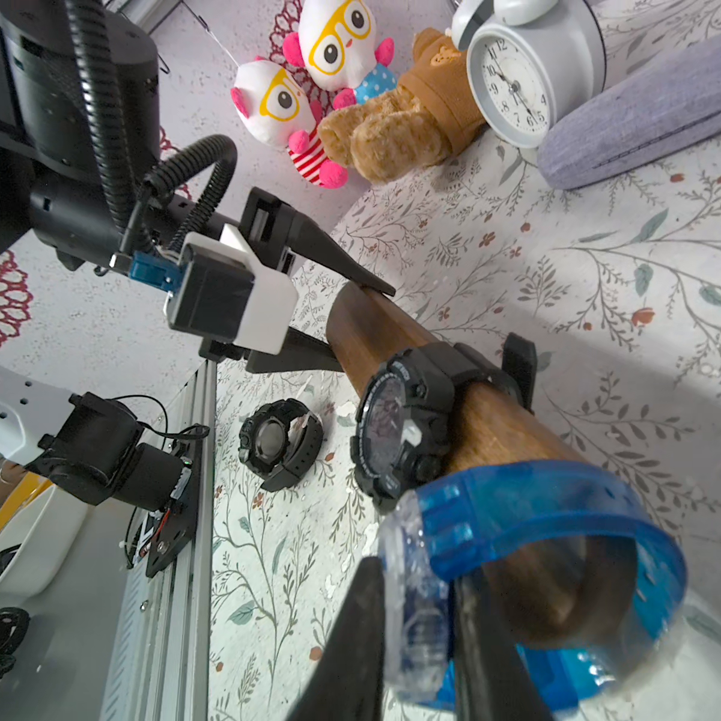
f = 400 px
<question>In the photo, does the black watch near (273,449) appear to the left of the hand?</question>
<answer>yes</answer>
<question>how far do the fingers have to go forward to get to the black watch near (273,449)
I need it in millimeters. Digits only.</question>
<answer>239</answer>
